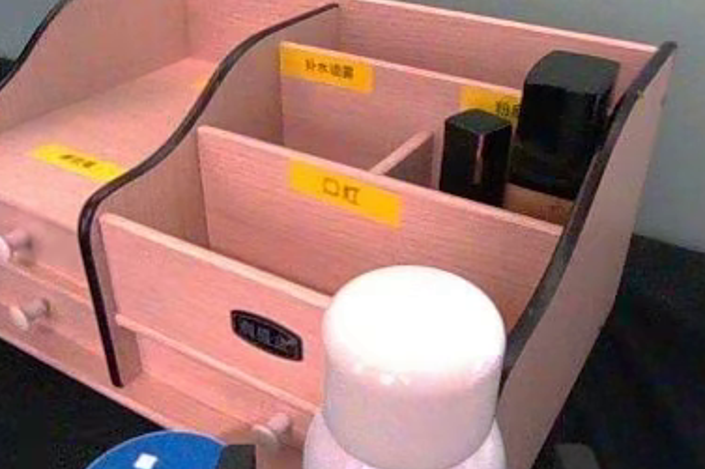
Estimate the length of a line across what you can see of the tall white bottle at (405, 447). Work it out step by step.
Real size ~ 4.1 cm
Opposite edges: (305, 447), (502, 447)
Size in pixels = 502 - 305 = 197 px
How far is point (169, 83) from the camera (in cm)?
41.0
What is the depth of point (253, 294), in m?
0.248
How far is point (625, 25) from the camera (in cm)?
40.2
